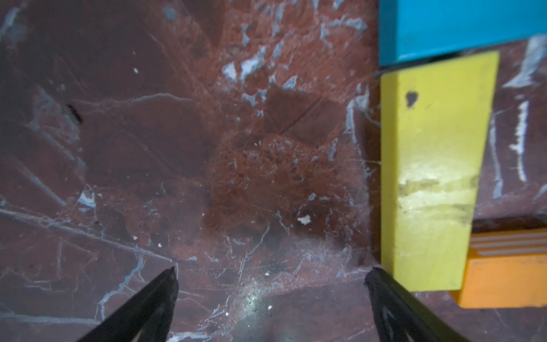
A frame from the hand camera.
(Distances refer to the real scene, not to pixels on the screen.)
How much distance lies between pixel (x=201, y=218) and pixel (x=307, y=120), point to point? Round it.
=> I'd say 7 cm.
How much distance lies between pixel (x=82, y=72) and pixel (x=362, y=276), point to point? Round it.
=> I'd say 17 cm.
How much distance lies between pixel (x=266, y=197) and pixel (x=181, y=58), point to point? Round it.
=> I'd say 7 cm.
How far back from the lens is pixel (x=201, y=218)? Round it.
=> It's 11 cm away.
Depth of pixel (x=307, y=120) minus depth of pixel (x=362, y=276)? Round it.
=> -2 cm.
